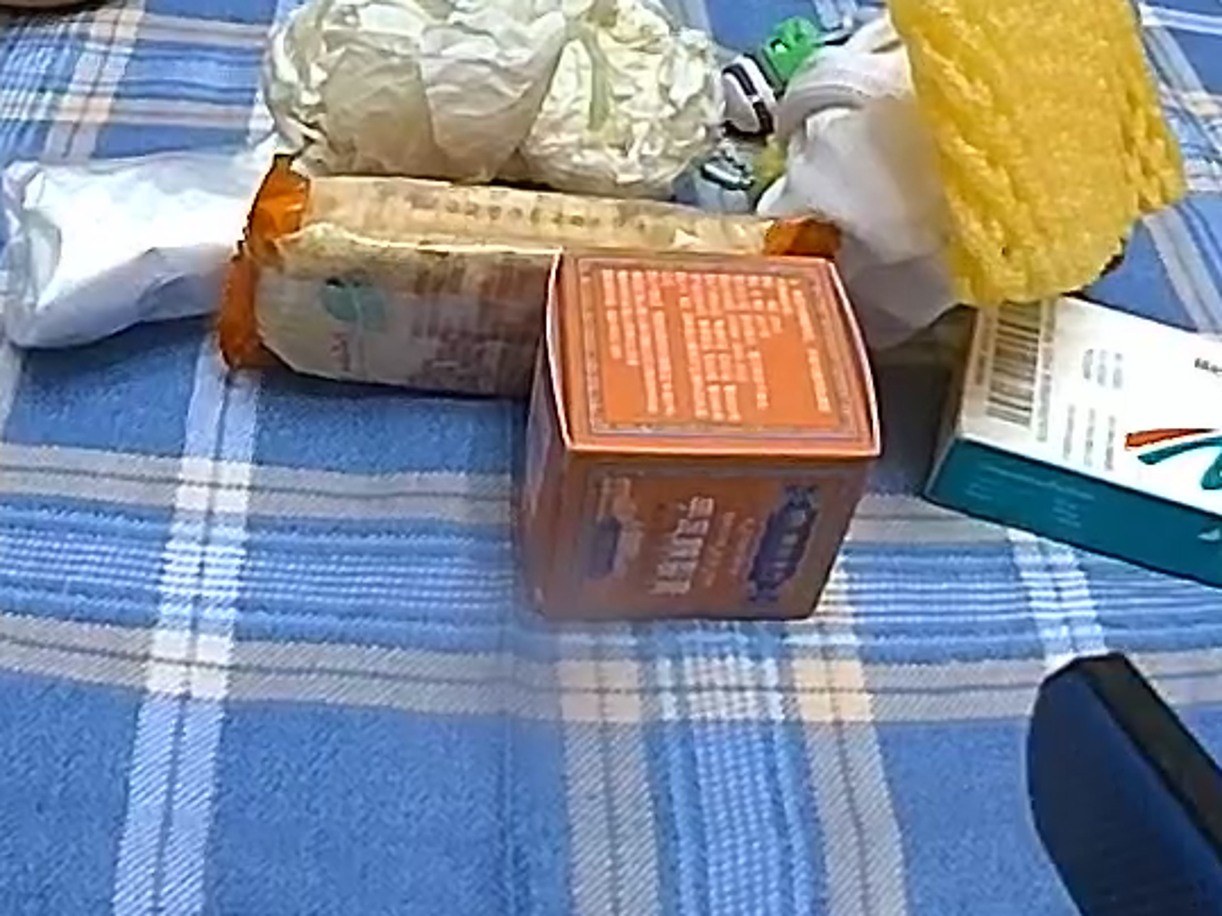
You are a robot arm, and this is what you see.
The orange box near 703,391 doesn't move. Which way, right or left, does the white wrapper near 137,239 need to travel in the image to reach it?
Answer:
Right.
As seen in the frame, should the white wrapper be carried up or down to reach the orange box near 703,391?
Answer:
Down.
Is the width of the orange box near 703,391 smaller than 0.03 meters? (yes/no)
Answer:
No.
